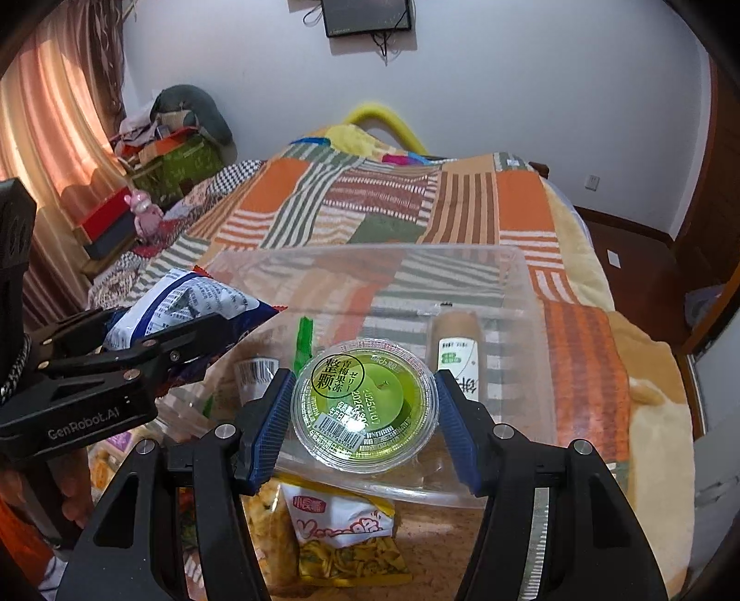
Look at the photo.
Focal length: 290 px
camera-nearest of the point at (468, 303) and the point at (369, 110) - The point at (468, 303).
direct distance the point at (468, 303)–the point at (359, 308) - 9.9 cm.
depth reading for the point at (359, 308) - 26.4 cm.
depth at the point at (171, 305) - 13.0 cm.
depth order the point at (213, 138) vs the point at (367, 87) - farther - The point at (213, 138).
